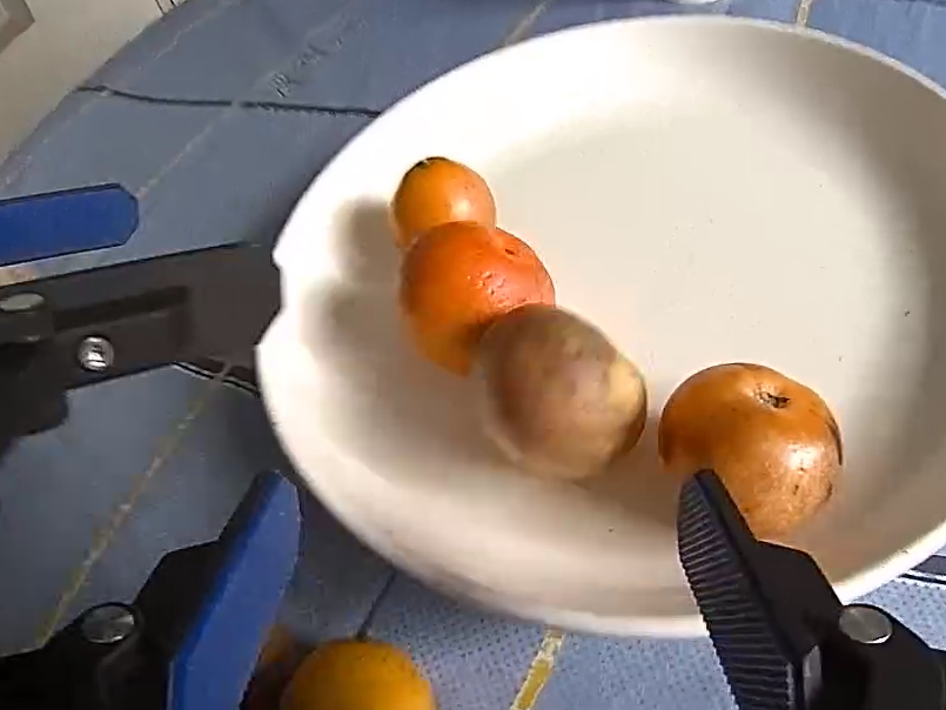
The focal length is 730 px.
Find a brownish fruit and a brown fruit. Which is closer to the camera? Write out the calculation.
Brownish fruit: at (437, 193), depth ~ 23.6 cm
Brown fruit: at (561, 400), depth ~ 16.8 cm
Compare the depths: 16.8 < 23.6
Answer: brown fruit
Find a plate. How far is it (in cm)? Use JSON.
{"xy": [783, 199], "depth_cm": 24.7}
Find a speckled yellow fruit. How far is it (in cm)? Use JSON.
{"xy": [359, 708], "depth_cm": 13.7}
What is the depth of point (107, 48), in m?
1.29
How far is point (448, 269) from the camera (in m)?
0.20
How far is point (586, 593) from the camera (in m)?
0.15
